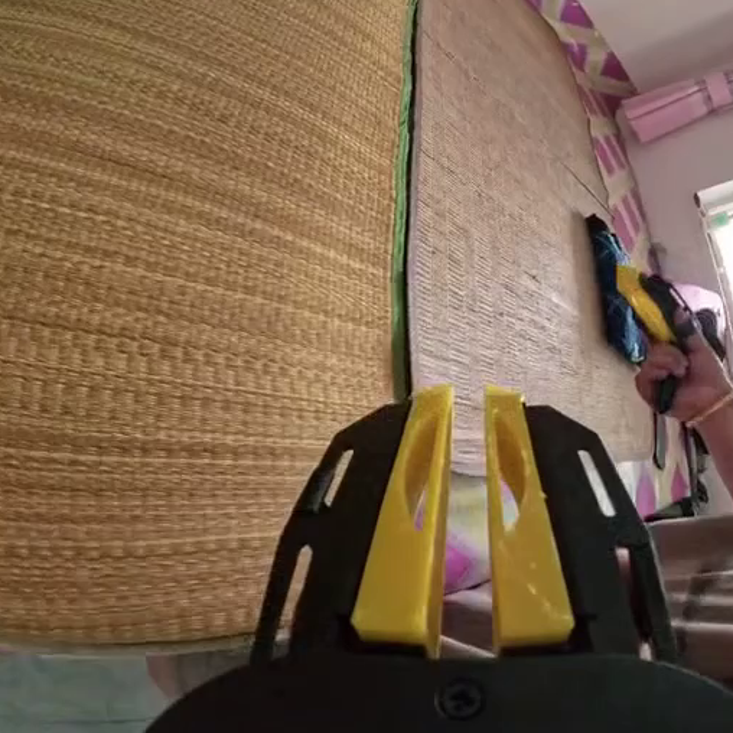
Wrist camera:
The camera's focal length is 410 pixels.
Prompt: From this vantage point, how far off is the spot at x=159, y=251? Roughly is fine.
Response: 286 mm.

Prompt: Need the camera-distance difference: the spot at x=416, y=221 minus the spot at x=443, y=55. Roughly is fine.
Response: -167 mm.

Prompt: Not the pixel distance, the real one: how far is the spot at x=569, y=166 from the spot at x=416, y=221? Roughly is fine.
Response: 764 mm.

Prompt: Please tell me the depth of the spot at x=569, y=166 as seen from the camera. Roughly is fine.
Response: 939 mm.

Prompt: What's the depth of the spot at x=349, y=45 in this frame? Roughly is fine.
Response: 461 mm.

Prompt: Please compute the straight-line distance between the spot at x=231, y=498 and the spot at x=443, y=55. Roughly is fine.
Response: 801 mm.

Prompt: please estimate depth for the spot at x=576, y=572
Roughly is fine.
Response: 61 mm.

